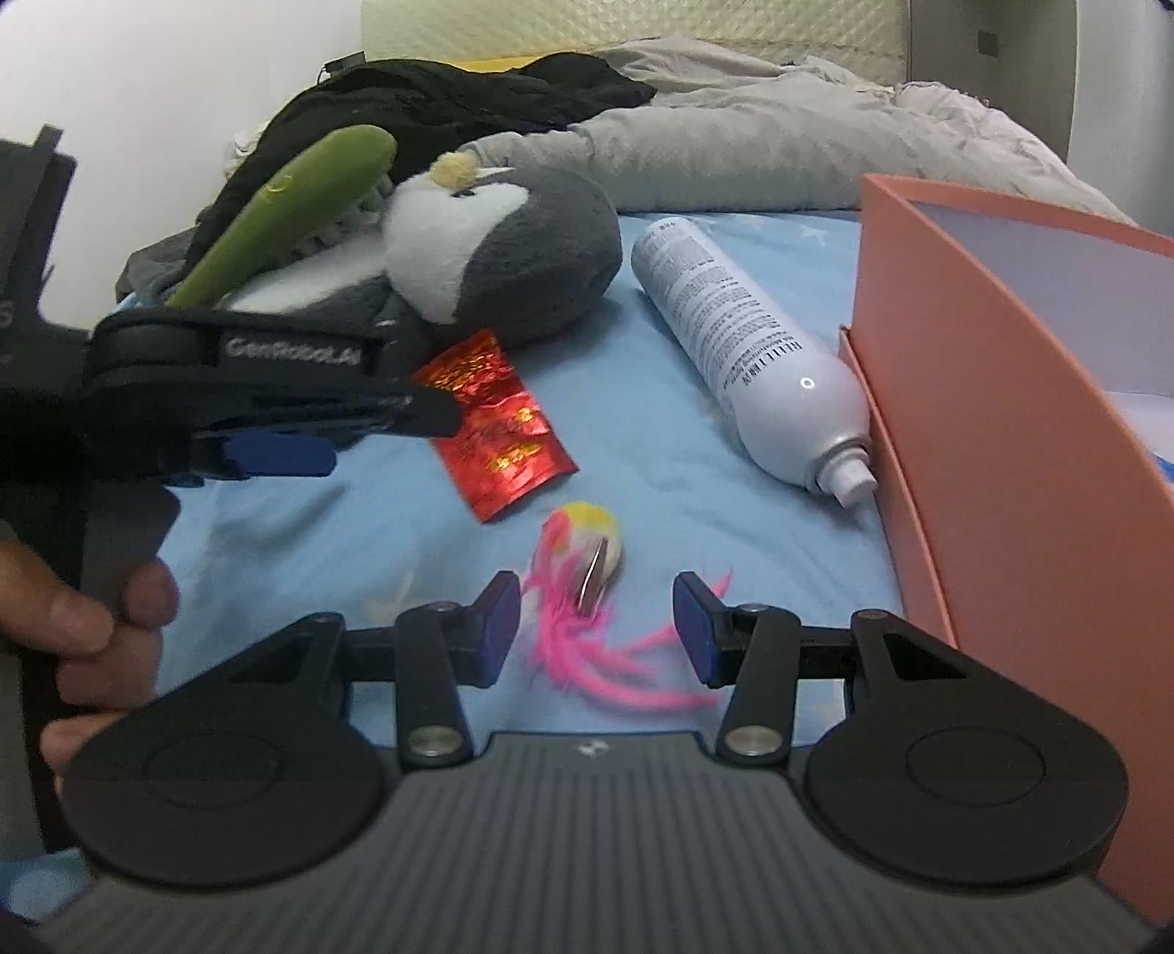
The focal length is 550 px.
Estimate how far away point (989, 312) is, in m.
0.118
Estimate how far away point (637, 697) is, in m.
0.168
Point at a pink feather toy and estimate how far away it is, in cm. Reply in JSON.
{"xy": [588, 551], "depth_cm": 20.2}
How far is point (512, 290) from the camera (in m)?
0.285
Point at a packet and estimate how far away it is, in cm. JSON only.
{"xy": [500, 434], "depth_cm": 26.8}
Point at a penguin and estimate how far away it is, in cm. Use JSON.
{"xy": [507, 257], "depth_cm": 27.8}
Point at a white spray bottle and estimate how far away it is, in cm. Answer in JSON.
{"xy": [749, 346], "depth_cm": 24.3}
